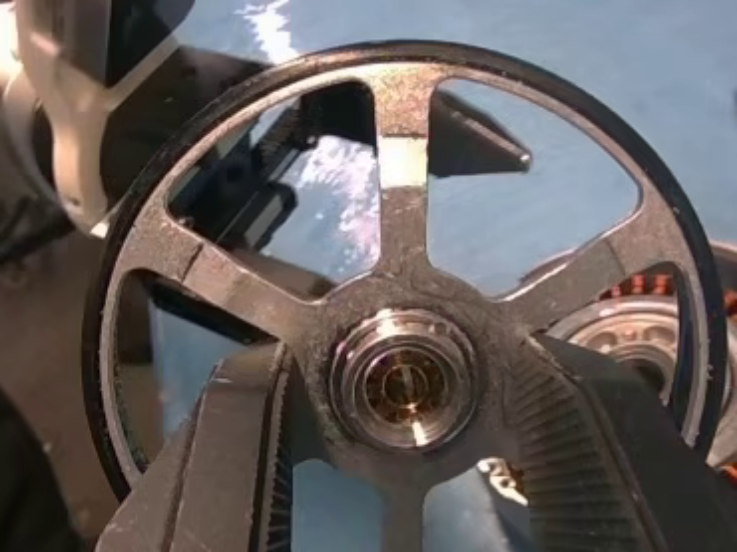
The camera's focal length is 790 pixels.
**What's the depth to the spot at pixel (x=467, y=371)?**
97 mm

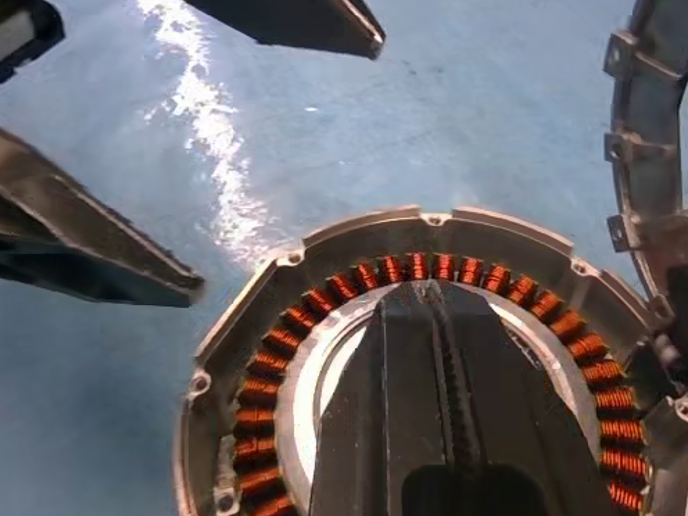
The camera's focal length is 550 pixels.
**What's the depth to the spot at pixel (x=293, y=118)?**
218 mm

